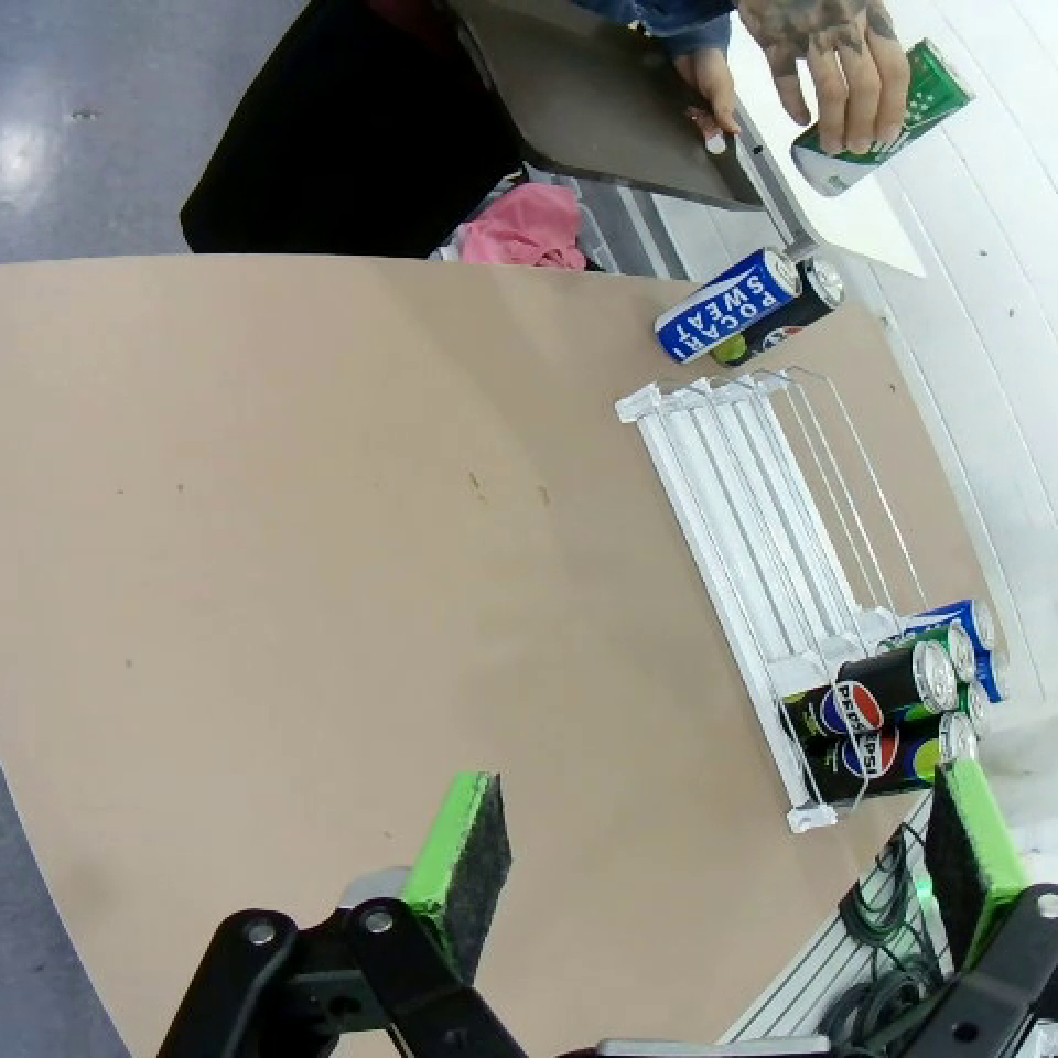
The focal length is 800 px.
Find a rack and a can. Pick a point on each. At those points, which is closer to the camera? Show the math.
Rack: pixel (759, 457), depth ≈ 74.2 cm
Can: pixel (759, 285), depth ≈ 63.8 cm
Comparison: 63.8 < 74.2
Closer: can
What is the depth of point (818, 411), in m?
0.882
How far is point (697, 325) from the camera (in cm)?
68.2
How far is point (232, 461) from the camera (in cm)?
39.5
